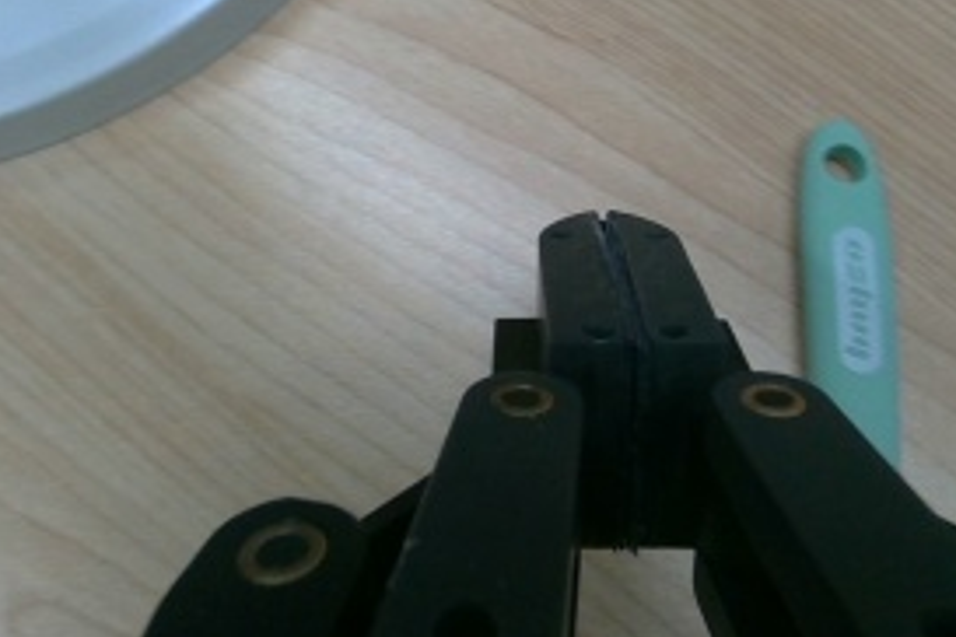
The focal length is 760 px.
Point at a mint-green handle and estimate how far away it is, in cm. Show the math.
Location: (852, 281)
Edges: (799, 297), (894, 292)
Apparent size = √((894 − 799)² + (297 − 292)²) = 95 px
Physical size ≈ 1.6 cm
Distance = focal length × physical size ÷ apparent size = 760 × 1.6 ÷ 95 = 12.8 cm
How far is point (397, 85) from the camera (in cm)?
14.4
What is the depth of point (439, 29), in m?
0.148
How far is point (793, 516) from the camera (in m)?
0.056
